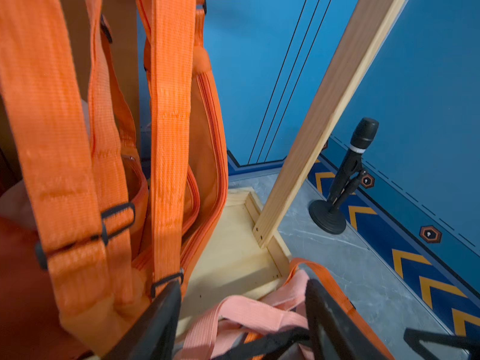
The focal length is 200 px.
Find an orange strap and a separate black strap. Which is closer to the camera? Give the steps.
Orange strap: pixel (171, 18), depth: about 13.6 cm
Separate black strap: pixel (275, 343), depth: about 29.4 cm
Depths: 13.6 < 29.4
Closer to the camera: orange strap
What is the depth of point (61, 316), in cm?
11.6
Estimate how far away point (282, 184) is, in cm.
38.1
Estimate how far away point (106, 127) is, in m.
0.123
